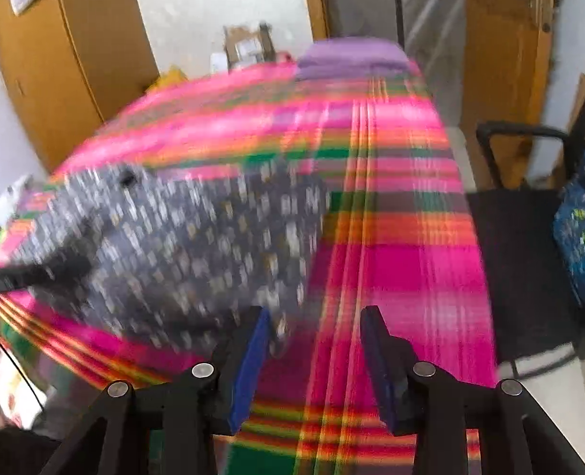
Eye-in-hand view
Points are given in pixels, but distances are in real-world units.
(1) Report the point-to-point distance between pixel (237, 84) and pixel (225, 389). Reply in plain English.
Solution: Pixel (237, 84) and pixel (225, 389) sit about 63.3 cm from each other.
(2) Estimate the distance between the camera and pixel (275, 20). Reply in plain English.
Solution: The range from the camera to pixel (275, 20) is 118.3 cm.
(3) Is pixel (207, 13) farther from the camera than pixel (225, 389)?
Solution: yes
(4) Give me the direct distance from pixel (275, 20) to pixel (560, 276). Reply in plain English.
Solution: The estimated distance from pixel (560, 276) to pixel (275, 20) is 153.8 cm.
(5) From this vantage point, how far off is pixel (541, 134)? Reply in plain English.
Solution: From where the picture was taken, pixel (541, 134) is about 50.8 cm away.
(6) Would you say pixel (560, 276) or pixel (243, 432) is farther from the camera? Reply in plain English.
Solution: When pixel (560, 276) and pixel (243, 432) are compared by camera distance, the farther is pixel (560, 276).
